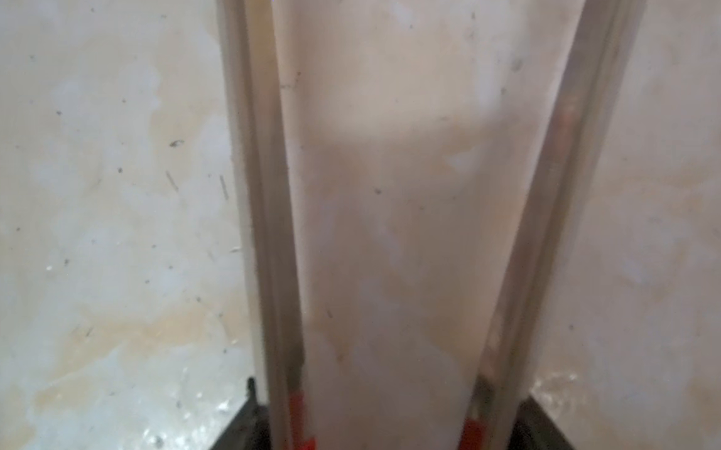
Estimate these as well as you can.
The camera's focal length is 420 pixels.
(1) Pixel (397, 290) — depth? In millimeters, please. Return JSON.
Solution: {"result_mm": 103}
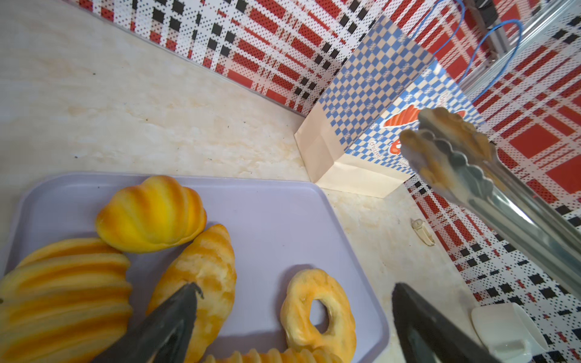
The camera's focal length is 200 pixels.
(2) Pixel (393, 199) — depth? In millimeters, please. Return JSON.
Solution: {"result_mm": 632}
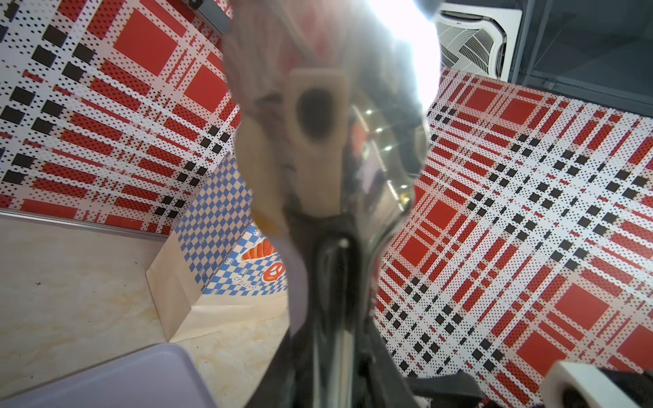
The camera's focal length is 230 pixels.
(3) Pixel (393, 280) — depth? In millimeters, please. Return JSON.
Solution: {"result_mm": 760}
